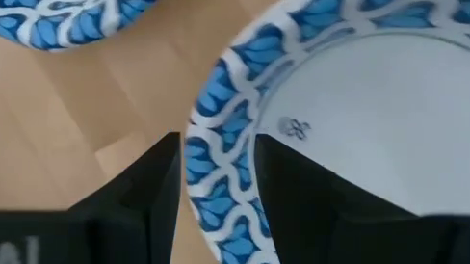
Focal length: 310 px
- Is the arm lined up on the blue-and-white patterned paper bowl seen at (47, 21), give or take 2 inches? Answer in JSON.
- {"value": false}
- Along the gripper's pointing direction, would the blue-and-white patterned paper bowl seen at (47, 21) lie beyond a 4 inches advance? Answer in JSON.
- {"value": false}
